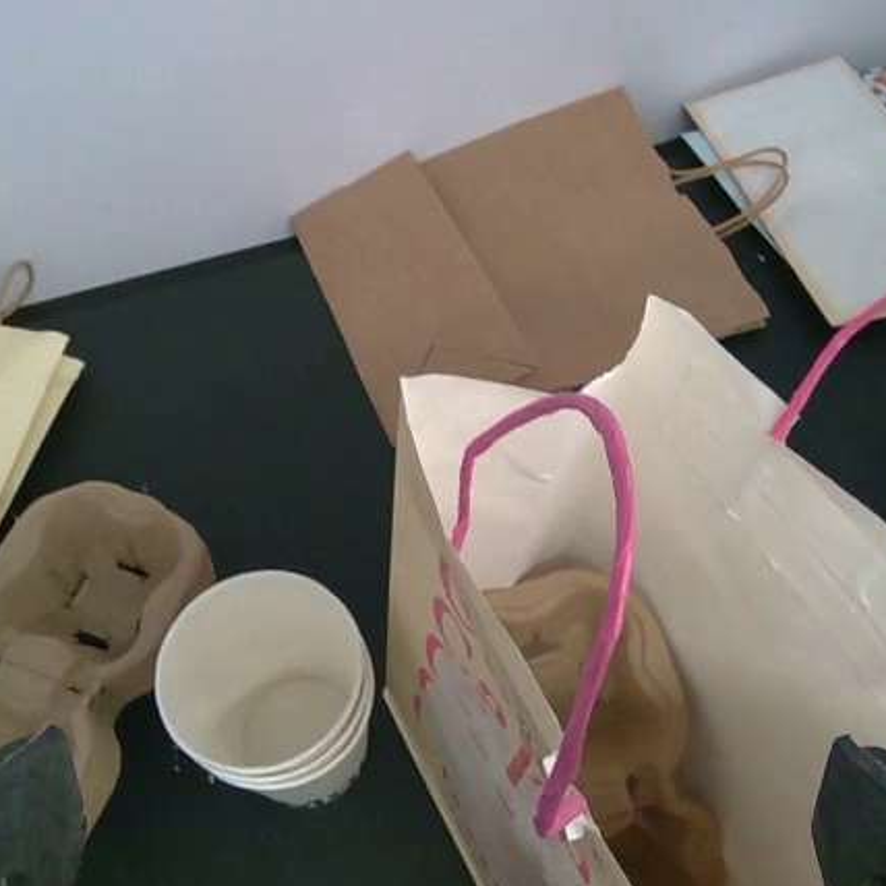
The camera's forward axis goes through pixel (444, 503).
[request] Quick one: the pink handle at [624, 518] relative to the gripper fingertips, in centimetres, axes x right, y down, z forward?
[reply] [3.0, -3.0, 4.3]
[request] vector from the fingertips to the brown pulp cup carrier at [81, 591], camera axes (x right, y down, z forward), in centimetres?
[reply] [-21.0, 1.9, 36.9]
